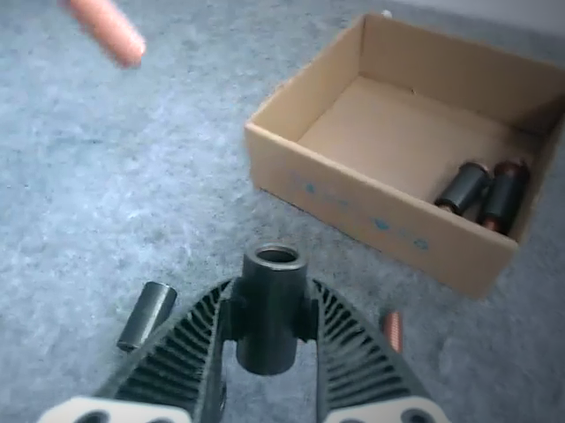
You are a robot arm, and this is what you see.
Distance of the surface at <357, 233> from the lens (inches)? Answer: 9.2
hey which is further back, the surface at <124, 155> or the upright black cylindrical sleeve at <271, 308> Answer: surface at <124, 155>
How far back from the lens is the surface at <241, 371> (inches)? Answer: 7.7
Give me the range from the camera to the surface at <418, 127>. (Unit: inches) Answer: 11.7
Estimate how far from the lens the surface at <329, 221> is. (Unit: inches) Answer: 9.5
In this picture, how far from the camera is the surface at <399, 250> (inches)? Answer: 8.7
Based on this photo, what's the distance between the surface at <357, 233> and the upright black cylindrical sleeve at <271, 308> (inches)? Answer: 5.1
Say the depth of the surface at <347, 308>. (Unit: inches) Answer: 4.2
